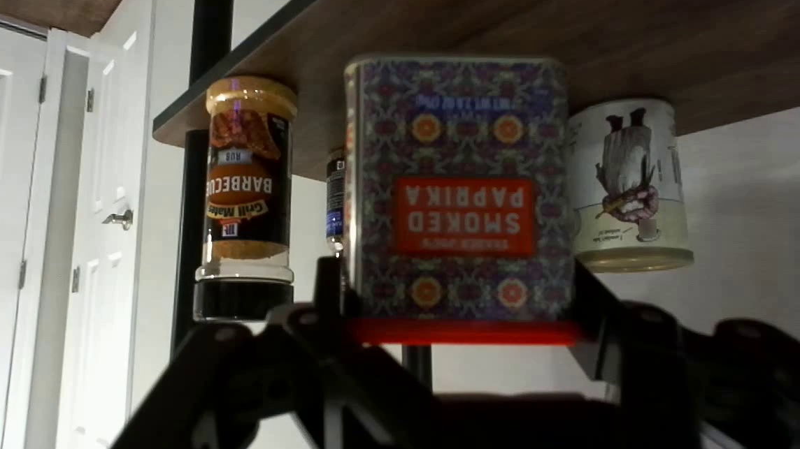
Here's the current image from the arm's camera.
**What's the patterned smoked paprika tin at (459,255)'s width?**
5.9 cm.

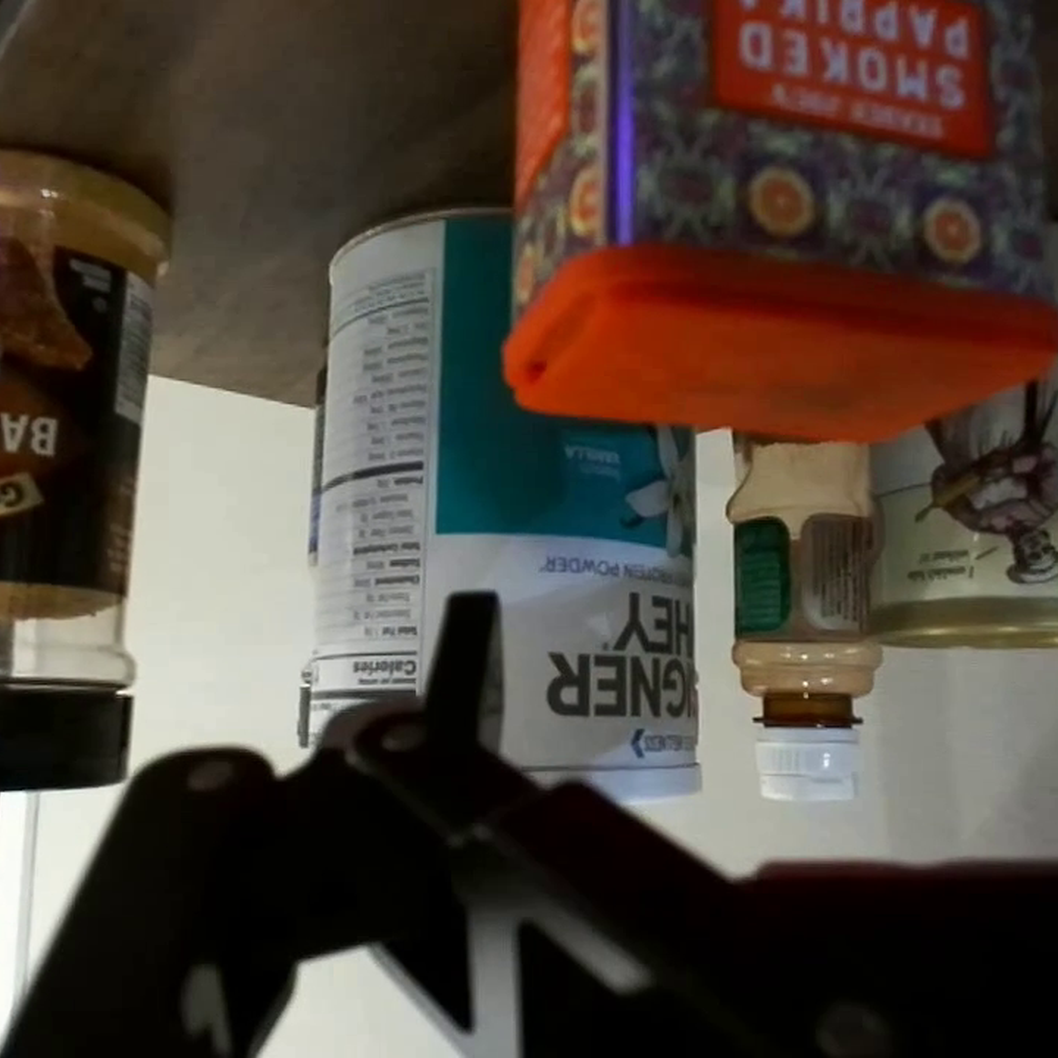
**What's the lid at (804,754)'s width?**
2.8 cm.

